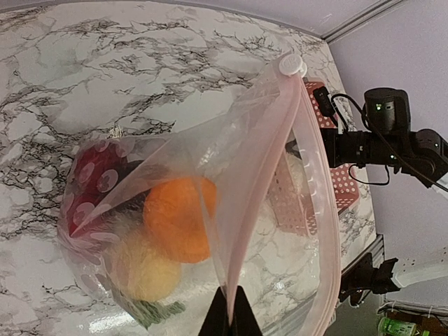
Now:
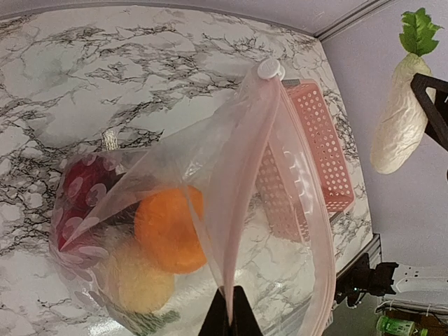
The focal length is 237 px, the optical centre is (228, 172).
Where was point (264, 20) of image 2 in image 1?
[273, 21]
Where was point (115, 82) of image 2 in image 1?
[128, 74]
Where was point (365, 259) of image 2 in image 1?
[368, 258]
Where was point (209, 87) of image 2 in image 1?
[220, 82]
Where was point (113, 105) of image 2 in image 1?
[127, 95]
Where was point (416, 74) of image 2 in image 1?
moved
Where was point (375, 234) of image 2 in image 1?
[378, 235]
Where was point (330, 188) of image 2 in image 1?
[335, 186]
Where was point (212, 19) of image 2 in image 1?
[223, 18]
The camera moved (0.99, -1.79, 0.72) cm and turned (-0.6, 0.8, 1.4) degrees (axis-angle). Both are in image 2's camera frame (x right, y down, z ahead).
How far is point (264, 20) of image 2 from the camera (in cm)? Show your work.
Match in image 1: (273, 21)
Lens distortion: too large to triangulate
Depth ≈ 55.1 cm
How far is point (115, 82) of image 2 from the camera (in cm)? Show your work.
Match in image 1: (128, 74)
Lens distortion: too large to triangulate
Depth ≈ 33.6 cm
